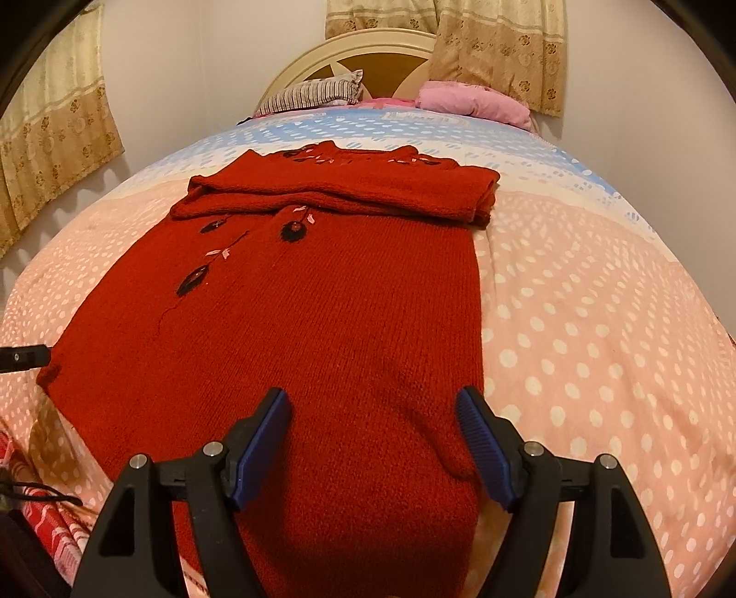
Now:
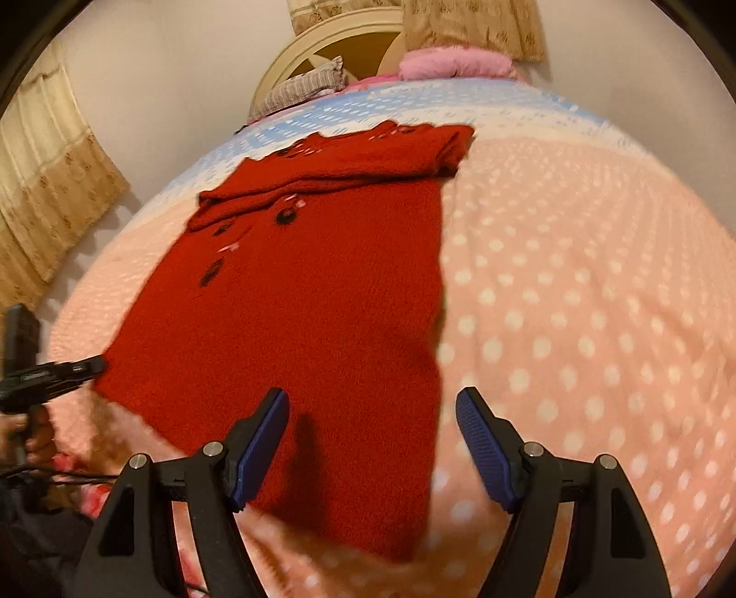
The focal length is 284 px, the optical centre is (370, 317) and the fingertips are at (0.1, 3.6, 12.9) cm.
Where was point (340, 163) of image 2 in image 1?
[362, 183]
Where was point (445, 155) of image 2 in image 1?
[482, 203]
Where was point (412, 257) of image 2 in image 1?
[439, 309]
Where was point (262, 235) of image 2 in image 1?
[263, 246]
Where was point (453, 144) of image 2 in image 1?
[489, 193]
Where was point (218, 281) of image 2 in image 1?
[201, 292]
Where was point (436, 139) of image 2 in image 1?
[473, 183]
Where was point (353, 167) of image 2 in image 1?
[378, 191]
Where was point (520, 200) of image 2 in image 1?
[552, 269]
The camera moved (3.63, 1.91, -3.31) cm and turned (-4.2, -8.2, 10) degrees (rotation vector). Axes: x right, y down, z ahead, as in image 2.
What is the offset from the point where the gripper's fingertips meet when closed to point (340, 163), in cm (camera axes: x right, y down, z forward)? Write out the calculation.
In image 1: (362, 183)
Lens distortion: noticeable, but triangulation still works here
With the camera's turn undone = (362, 183) rotated by (4.2, 8.2, -10) degrees = (377, 157)
Shift in x = 377 - 340 = 37 px
Pixels from centre = 377 - 370 = 7 px
Depth = (focal length * move right - pixels from centre * move ahead) / shift = (284 * 3.63 - 7 * (-3.31)) / 37 = (1030.92 - (-23.17)) / 37 = 1054.09 / 37 = 28.5 cm
Right of the camera ≈ -3.4 cm
Down from the camera ≈ -17.4 cm
Offset = (right, down, depth) - fingertips = (-3.4, -17.4, 28.5) - (0.1, 3.6, 12.9) = (-3.5, -21.0, 15.6) cm
Between the fingers? no
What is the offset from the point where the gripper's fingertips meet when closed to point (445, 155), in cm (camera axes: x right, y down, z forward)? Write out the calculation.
In image 1: (482, 203)
Lens distortion: noticeable, but triangulation still works here
With the camera's turn undone = (482, 203) rotated by (4.2, 8.2, -10) degrees = (511, 146)
Shift in x = 511 - 445 = 66 px
Pixels from centre = 511 - 370 = 141 px
Depth = (focal length * move right - pixels from centre * move ahead) / shift = (284 * 3.63 - 141 * (-3.31)) / 66 = (1030.92 - (-466.71)) / 66 = 1497.63 / 66 = 22.7 cm
Right of the camera ≈ 7.0 cm
Down from the camera ≈ -15.1 cm
Offset = (right, down, depth) - fingertips = (7.0, -15.1, 22.7) - (0.1, 3.6, 12.9) = (6.9, -18.7, 9.8) cm
Between the fingers? no
